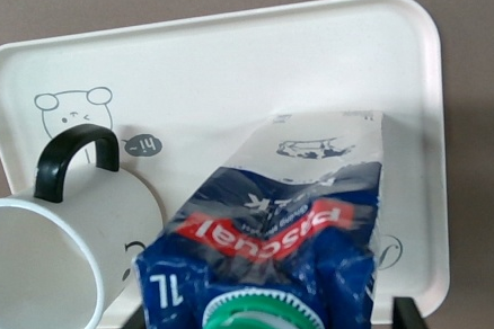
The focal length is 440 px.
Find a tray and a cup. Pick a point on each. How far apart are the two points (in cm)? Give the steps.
Tray: pixel (186, 87), depth ≈ 29.0 cm
Cup: pixel (41, 259), depth ≈ 29.3 cm
Gap in the image plane ≈ 15.3 cm
Depth gap = 29.3 - 29.0 = 0.3 cm
Total distance = sqrt(gap in the image plane^2 + depth gap^2) = sqrt(15.3^2 + 0.3^2) = 15.3 cm
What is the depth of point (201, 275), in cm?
10.6
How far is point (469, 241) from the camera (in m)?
0.296
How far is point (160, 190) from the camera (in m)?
0.313
